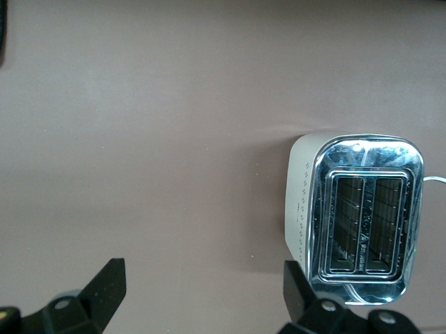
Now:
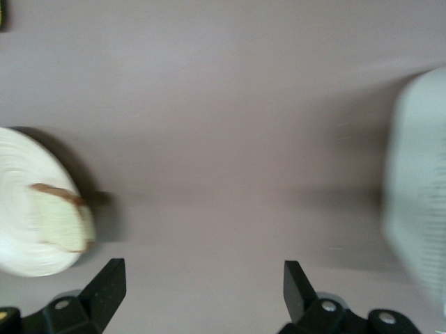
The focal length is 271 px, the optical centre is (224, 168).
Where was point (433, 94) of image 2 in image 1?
[301, 149]
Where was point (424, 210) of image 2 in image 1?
[297, 219]
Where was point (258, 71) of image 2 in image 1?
[200, 122]
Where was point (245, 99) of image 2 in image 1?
[189, 141]
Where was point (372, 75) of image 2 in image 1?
[274, 134]
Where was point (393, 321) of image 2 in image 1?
on the gripper
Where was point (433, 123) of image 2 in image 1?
[300, 166]
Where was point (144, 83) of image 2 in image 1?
[112, 121]
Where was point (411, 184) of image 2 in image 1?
[292, 205]
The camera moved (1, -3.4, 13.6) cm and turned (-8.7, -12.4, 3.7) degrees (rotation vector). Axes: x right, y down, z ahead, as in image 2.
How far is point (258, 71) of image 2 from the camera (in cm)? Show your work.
Match in image 1: (200, 122)
Lens distortion: small
Corrected for the turn = (200, 122) rotated by (8.7, 12.4, -3.7) degrees = (255, 78)
Shift in y = 78 - 71 = 7 px, too small to triangulate
Depth by eye ≈ 36.8 cm
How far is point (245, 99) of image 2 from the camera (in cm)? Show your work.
Match in image 1: (189, 141)
Lens distortion: small
Corrected for the turn = (189, 141) rotated by (8.7, 12.4, -3.7) degrees = (245, 99)
Shift in x = 245 - 245 = 0 px, too small to triangulate
Depth by eye ≈ 38.3 cm
